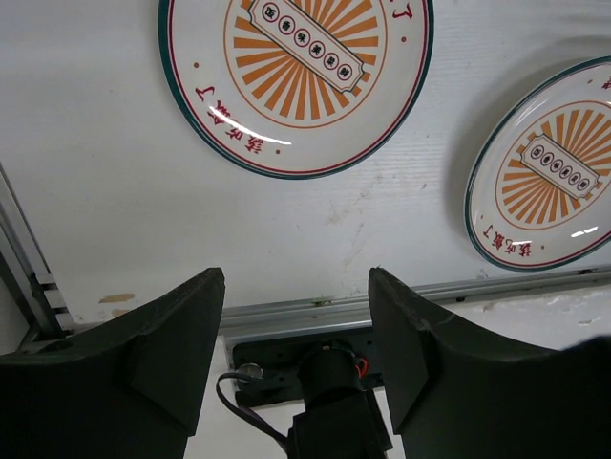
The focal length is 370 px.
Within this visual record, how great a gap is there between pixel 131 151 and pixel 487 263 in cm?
35.3

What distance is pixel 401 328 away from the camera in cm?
9.4

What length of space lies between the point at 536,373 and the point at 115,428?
0.069 m

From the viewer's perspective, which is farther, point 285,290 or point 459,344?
point 285,290

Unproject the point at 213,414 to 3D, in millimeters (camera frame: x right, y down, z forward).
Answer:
(-113, 213, 440)

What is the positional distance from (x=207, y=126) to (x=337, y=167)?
0.102 m

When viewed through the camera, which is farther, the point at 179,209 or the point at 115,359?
the point at 179,209

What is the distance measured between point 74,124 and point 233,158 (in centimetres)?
11.2

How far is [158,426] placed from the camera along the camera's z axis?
0.085 metres

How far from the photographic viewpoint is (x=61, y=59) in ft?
0.784

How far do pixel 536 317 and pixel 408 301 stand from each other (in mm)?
432

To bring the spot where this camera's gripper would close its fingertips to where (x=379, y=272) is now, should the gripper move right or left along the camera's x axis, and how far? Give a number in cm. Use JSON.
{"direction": "right", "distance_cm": 3.1}

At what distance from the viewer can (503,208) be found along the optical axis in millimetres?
355

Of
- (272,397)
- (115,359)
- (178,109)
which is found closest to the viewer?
(115,359)

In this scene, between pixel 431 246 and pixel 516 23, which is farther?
pixel 431 246

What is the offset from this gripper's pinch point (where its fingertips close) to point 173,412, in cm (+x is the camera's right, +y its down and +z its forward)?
(-2.8, 2.9, -5.6)

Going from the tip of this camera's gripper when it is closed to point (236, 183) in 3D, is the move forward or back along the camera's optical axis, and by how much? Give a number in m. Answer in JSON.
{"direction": "forward", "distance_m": 0.152}

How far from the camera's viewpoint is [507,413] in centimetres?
5.0

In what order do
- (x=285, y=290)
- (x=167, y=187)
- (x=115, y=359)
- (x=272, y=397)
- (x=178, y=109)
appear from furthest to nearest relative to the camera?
1. (x=272, y=397)
2. (x=285, y=290)
3. (x=167, y=187)
4. (x=178, y=109)
5. (x=115, y=359)

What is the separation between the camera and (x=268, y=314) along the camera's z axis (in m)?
0.380

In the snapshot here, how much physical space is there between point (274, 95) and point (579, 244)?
0.344 metres

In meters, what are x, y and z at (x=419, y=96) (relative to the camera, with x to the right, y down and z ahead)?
(0.087, -0.108, 0.289)

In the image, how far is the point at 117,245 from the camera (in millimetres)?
313

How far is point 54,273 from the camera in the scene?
1.041ft

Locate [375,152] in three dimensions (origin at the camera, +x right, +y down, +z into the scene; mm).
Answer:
(55, -68, 307)

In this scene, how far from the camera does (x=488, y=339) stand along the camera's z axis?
0.076 m

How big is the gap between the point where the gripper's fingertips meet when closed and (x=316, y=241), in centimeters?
19.5
